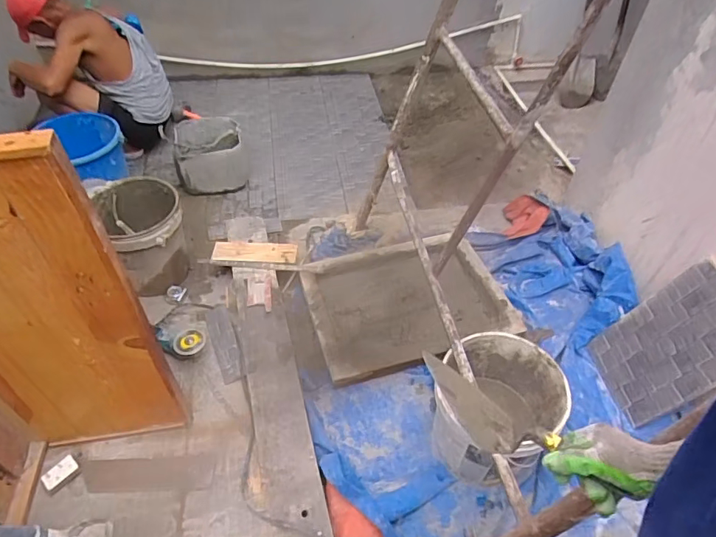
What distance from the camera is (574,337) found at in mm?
1654

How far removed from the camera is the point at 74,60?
1.895m

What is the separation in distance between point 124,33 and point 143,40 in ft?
0.402

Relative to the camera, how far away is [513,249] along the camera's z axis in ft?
6.426

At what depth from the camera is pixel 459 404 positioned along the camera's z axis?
70.0 centimetres

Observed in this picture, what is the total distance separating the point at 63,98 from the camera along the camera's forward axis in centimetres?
193.8

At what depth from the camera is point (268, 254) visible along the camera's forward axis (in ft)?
5.881

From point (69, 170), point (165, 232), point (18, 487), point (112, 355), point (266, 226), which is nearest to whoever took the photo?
point (69, 170)

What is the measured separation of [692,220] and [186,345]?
1558 millimetres

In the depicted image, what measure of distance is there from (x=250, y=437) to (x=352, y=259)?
0.736m

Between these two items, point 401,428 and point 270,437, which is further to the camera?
point 401,428

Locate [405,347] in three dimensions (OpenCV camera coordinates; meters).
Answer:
(0.154, 0.254, 1.605)

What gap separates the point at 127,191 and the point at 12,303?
2.656 feet

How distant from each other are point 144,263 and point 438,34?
3.839ft

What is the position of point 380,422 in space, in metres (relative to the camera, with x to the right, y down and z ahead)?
(0.067, 0.455, 1.468)

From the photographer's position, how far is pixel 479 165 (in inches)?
93.70

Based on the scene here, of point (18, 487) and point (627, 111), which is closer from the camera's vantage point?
point (18, 487)

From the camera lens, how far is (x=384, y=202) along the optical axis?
222.0 centimetres

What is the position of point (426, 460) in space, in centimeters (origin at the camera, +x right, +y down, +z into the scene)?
(19.1, 53.7, 139.1)

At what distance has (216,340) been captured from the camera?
5.335 ft

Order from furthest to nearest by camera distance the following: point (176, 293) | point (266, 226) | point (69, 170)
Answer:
point (266, 226) > point (176, 293) > point (69, 170)

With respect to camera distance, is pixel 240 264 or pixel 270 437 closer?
pixel 270 437

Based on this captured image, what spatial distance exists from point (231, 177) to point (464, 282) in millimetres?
1142
